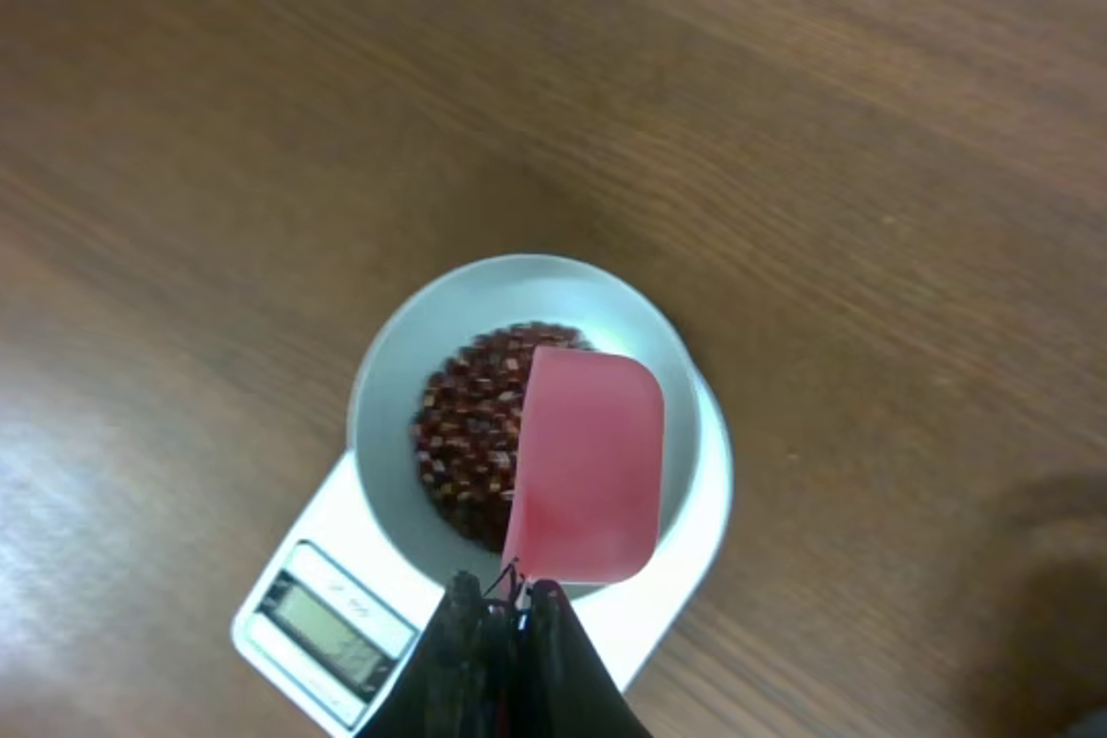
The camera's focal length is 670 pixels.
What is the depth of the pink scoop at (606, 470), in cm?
10.9
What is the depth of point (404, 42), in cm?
35.9
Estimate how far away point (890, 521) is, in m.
0.28
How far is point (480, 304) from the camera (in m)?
0.25
